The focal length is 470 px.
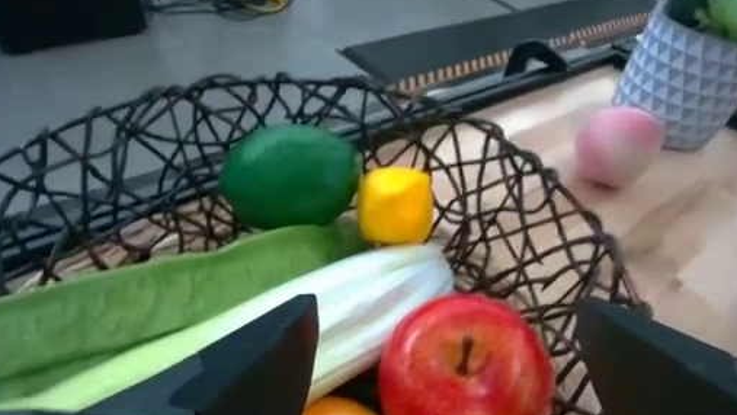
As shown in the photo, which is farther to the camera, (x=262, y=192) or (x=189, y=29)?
(x=189, y=29)

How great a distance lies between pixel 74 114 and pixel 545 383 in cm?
209.7

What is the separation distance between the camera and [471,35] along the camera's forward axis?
2.79 meters

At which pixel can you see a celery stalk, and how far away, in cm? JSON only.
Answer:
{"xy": [332, 309], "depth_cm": 23.3}

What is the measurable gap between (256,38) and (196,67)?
0.42 m

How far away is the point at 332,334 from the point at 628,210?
0.35 m

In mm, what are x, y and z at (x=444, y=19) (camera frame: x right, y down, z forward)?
(473, -1156, 2936)

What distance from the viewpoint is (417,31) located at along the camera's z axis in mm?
2767

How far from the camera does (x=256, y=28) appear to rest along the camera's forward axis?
2.62 m

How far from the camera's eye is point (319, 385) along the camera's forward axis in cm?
21.3

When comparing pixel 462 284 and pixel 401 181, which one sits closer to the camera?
pixel 401 181

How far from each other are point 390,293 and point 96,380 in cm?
14.0

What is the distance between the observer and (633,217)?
43.2 centimetres

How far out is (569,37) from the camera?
2.89 m

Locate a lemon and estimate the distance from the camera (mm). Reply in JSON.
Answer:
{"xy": [396, 204], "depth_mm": 276}

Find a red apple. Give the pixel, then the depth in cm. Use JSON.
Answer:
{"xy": [465, 382], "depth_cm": 19.4}

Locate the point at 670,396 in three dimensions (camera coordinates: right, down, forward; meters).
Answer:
(0.048, 0.030, 0.069)

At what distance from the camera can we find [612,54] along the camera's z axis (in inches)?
26.30

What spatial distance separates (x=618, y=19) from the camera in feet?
10.44

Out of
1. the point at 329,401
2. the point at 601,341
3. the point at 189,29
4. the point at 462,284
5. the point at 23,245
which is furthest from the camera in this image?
the point at 189,29

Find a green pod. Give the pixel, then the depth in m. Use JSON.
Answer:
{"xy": [112, 316], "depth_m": 0.188}
